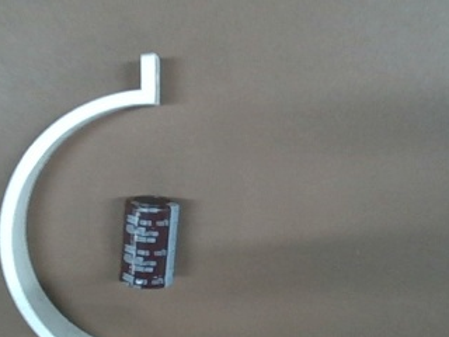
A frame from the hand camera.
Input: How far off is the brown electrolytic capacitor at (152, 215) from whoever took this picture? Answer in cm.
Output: 28.5 cm, roughly.
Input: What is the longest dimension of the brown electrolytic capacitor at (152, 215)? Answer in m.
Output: Around 0.049 m long.
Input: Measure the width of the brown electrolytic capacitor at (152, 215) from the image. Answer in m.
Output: It's about 0.028 m across.
